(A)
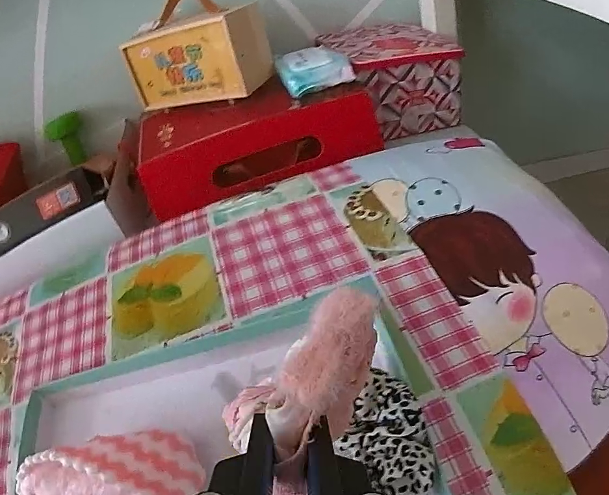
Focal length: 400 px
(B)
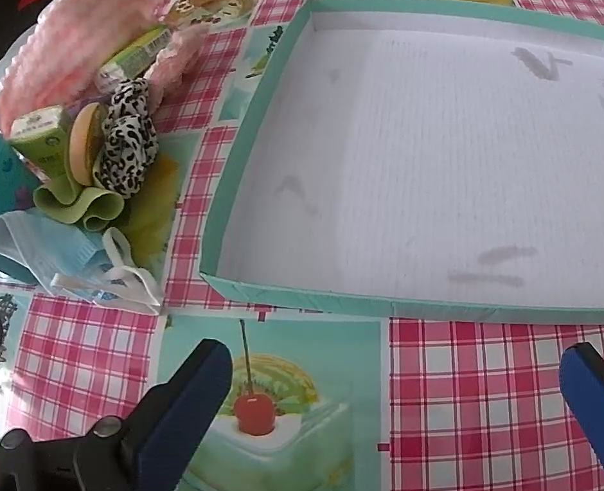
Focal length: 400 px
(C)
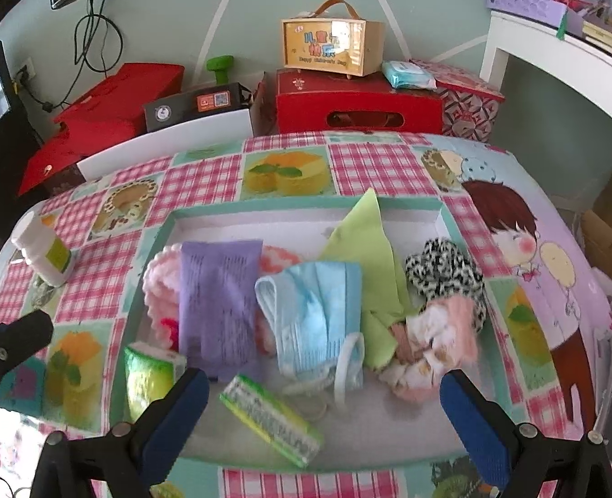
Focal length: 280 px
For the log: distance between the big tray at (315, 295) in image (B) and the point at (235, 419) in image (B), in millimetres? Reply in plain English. Measured point to point, the big tray at (315, 295) in image (B) and the point at (235, 419) in image (B) are 72 mm apart.
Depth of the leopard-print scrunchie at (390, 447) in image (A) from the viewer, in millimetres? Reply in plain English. Relative to the camera, the leopard-print scrunchie at (390, 447) in image (A) sits at a depth of 189 mm.
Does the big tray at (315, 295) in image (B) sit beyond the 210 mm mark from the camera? No
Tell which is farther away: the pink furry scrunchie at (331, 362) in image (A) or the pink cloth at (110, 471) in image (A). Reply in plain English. Seen from the camera, of the pink furry scrunchie at (331, 362) in image (A) and the pink cloth at (110, 471) in image (A) the further one is the pink cloth.
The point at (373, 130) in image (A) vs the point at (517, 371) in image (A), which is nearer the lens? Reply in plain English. In the comparison between the point at (373, 130) in image (A) and the point at (517, 371) in image (A), the closer to the camera is the point at (517, 371) in image (A).
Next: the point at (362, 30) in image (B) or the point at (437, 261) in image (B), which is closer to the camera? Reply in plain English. Between the point at (362, 30) in image (B) and the point at (437, 261) in image (B), the one closer to the camera is the point at (437, 261) in image (B).
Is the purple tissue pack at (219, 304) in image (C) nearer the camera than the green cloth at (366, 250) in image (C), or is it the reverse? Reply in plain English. Between the green cloth at (366, 250) in image (C) and the purple tissue pack at (219, 304) in image (C), the nearer to the camera turns out to be the purple tissue pack.
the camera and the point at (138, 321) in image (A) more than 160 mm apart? Yes
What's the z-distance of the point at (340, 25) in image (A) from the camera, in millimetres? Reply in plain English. The estimated depth of the point at (340, 25) in image (A) from the camera is 689 mm.
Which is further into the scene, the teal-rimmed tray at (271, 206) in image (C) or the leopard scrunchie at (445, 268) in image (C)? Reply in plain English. Ranking the teal-rimmed tray at (271, 206) in image (C) and the leopard scrunchie at (445, 268) in image (C) by depth, the farther comes out as the teal-rimmed tray.
